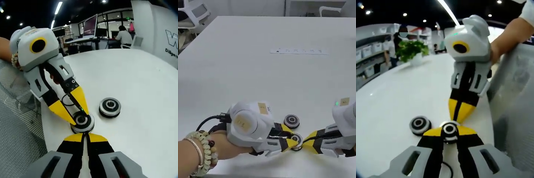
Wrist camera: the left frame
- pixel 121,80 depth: 23.9 cm
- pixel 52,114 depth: 15.4 cm
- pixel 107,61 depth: 37.6 cm
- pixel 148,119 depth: 12.4 cm
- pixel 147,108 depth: 14.6 cm
